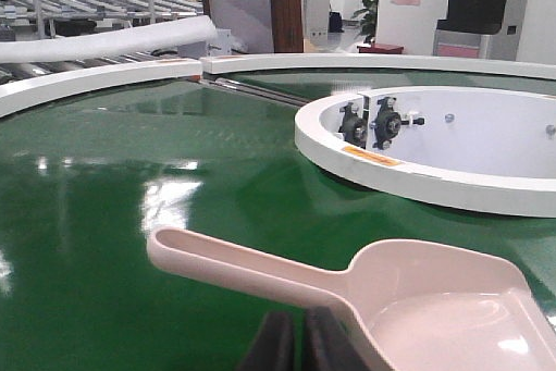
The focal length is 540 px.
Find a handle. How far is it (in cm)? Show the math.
Location: (195, 256)
Endpoints: (147, 243), (340, 295)
Size in pixels = sqrt((340 - 147)^2 + (295 - 243)^2) = 200 px
Physical size: about 11.8 cm
Distance = focal length * physical size / size in pixels = 540 * 11.8 / 200 = 31.9 cm
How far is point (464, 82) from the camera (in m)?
1.47
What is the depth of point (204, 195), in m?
0.63
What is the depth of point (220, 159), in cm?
75.5
